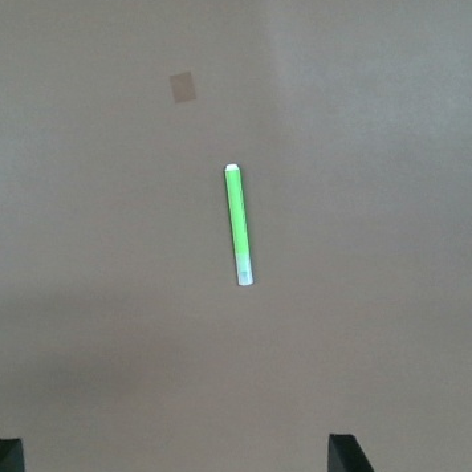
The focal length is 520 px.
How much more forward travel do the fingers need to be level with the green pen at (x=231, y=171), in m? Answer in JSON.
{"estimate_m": 0.403}
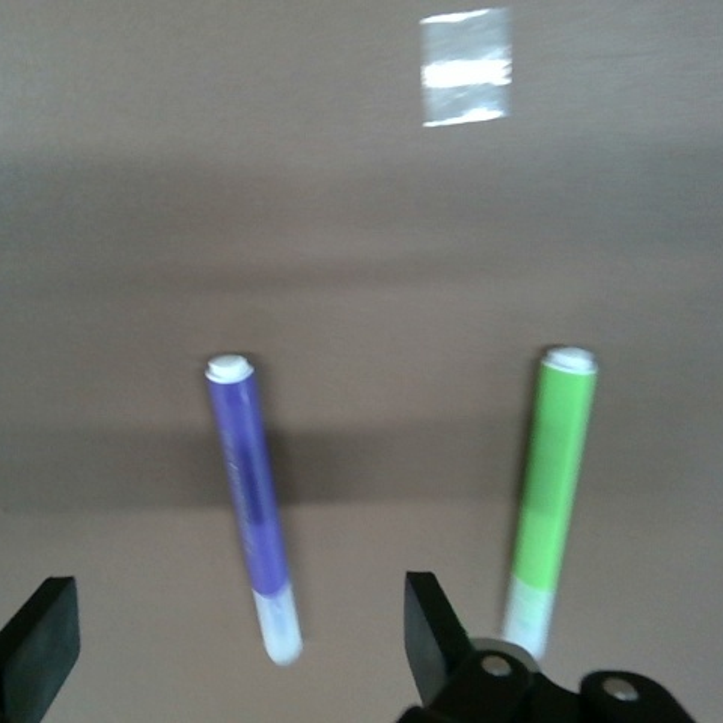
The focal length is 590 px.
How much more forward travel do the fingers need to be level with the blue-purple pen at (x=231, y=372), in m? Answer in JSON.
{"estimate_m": 0.043}
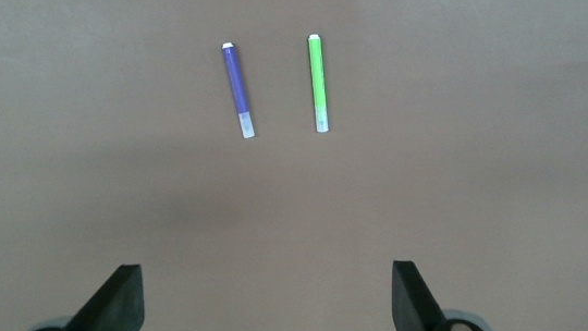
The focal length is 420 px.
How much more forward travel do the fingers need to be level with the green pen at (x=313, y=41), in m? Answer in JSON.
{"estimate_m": 0.416}
